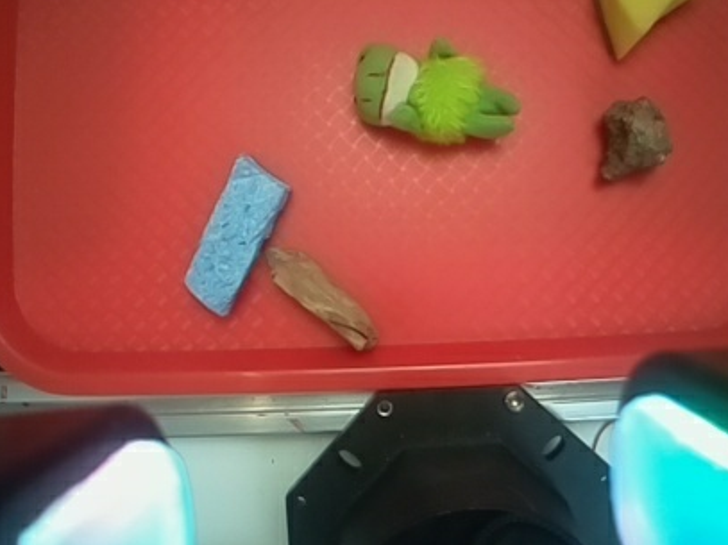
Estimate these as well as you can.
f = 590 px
Query: How far does the camera sit from the tray at (25, 150)?
A. 28.6cm B. 4.5cm C. 15.4cm D. 8.3cm
Result: A
Query: Distance of pixel (482, 306) from the lens?
A. 119.2cm B. 73.2cm C. 27.7cm D. 45.0cm
Result: C
Query: Quick one: depth of pixel (13, 226)?
A. 14.5cm B. 28.5cm
Result: B
Query: So how far away from us is pixel (265, 33) in this picture?
A. 15.9cm B. 86.7cm C. 28.0cm D. 49.3cm
Result: C
Query: Depth reading at pixel (440, 67)?
A. 13.8cm B. 24.8cm
Result: B
Query: Pixel (303, 302) — depth?
A. 53.4cm B. 108.9cm C. 26.2cm
Result: C
Query: i need the depth for pixel (702, 184)
A. 44.5cm B. 27.1cm
Result: B
Query: Give me the range from the camera to pixel (573, 159).
A. 16.0cm B. 5.5cm C. 27.4cm D. 9.4cm
Result: C
